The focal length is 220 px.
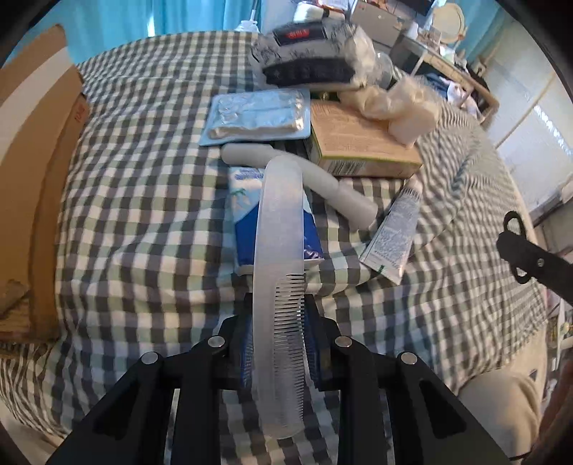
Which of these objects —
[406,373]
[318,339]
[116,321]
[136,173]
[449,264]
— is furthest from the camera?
[449,264]

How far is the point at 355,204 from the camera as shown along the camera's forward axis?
0.491 ft

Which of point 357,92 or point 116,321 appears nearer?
point 116,321

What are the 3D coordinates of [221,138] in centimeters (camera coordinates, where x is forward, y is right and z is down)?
(16.2, -4.5, -8.7)

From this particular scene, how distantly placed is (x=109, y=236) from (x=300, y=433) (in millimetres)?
178

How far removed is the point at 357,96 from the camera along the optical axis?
154mm

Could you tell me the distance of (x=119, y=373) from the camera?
0.092m

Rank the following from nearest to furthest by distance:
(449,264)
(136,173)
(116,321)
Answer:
1. (116,321)
2. (136,173)
3. (449,264)

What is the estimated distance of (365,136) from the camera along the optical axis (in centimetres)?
15.3

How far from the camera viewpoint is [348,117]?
0.518 feet

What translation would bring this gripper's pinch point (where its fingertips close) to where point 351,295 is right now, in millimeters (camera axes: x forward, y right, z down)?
(7, 49, -2)

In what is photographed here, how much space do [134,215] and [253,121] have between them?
114 millimetres

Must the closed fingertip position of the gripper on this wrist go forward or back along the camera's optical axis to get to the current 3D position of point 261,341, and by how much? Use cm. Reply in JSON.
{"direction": "back", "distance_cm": 3.4}

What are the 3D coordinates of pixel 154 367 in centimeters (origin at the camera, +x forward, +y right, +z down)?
(6.0, -4.3, 4.3)

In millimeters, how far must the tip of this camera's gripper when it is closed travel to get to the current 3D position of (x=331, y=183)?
89

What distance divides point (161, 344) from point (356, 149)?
0.186 meters

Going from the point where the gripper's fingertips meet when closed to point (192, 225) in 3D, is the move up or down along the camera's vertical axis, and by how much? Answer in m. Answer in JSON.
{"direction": "up", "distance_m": 0.048}

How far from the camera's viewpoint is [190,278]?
12.2 cm

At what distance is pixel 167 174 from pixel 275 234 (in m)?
0.104

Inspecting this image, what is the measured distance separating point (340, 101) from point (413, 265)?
15.8 centimetres

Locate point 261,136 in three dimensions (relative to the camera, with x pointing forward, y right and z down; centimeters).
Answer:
(15.6, -1.2, -8.5)

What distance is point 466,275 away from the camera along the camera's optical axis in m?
0.162

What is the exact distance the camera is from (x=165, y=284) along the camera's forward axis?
11.8 cm

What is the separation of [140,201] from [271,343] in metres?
0.128

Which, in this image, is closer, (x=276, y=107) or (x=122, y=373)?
(x=122, y=373)

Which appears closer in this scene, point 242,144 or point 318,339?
point 318,339

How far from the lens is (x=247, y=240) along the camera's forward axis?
12.1 centimetres
